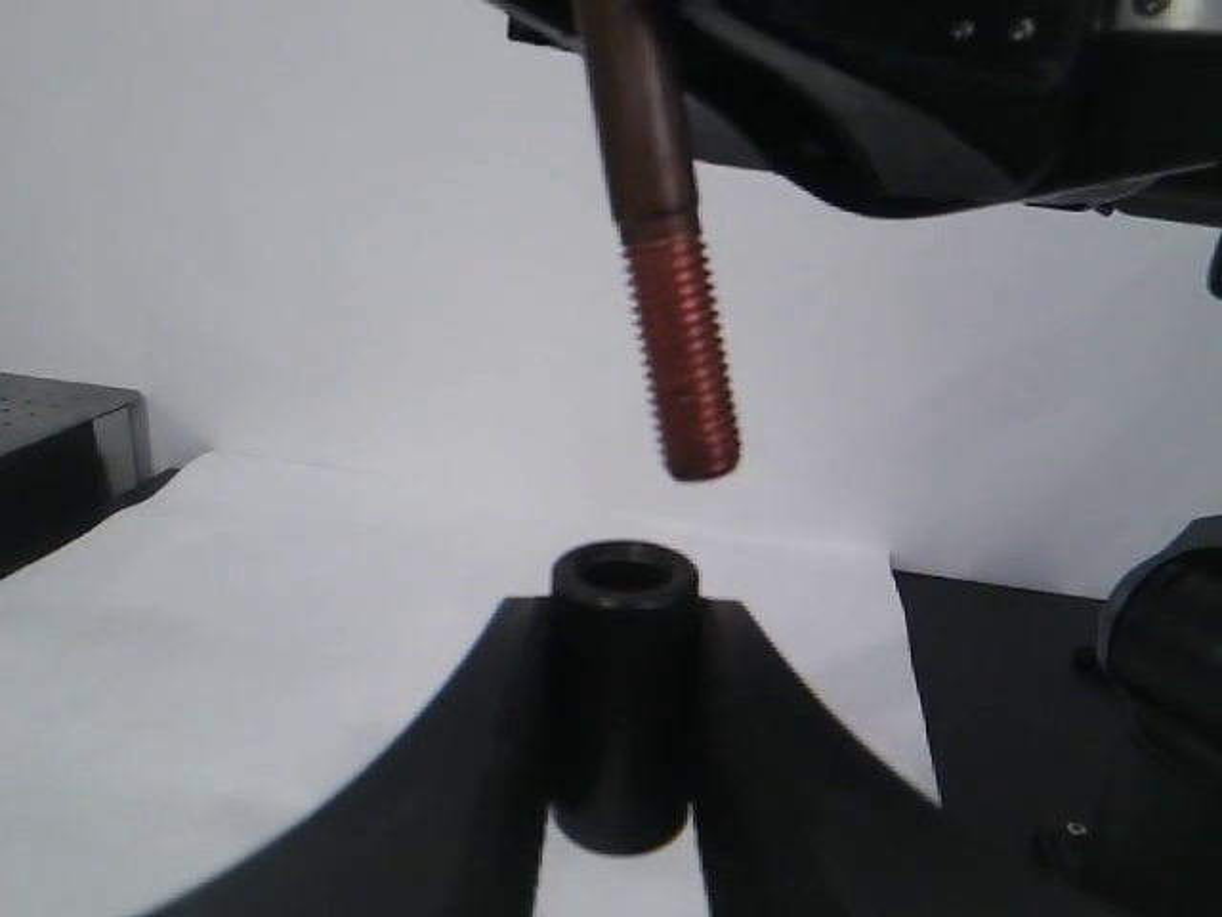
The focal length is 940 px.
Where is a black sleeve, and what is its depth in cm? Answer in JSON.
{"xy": [621, 717], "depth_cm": 10.4}
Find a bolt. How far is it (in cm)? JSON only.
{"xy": [673, 304], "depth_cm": 10.7}
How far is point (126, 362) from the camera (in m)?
0.778
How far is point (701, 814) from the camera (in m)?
0.105
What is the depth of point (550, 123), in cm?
65.2
